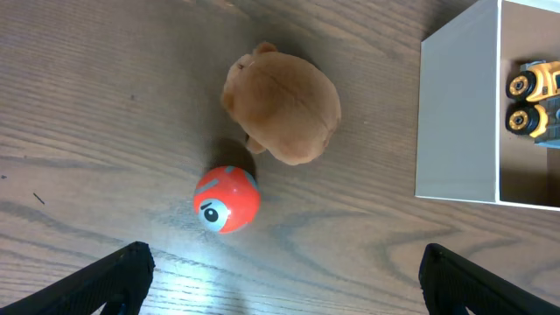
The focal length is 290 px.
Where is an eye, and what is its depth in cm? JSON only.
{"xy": [213, 213], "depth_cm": 22.8}
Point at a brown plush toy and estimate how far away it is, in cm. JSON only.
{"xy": [281, 101], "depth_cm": 22.3}
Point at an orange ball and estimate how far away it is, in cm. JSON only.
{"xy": [226, 200], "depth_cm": 22.7}
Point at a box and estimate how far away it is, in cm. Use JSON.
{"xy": [481, 164], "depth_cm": 23.3}
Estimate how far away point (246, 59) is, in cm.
24.3
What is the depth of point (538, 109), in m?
0.32
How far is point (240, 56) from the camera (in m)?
0.30
